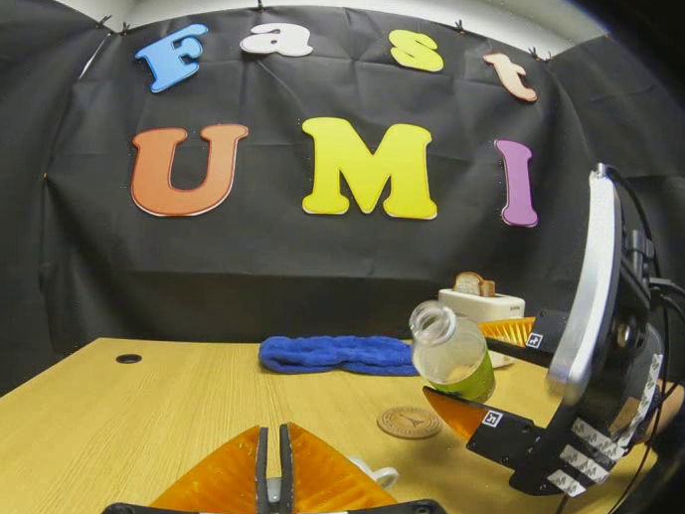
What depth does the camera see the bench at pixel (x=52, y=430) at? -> 196 millimetres.
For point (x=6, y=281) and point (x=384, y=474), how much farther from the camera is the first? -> 238 millimetres.
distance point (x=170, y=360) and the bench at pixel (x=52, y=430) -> 319 millimetres.
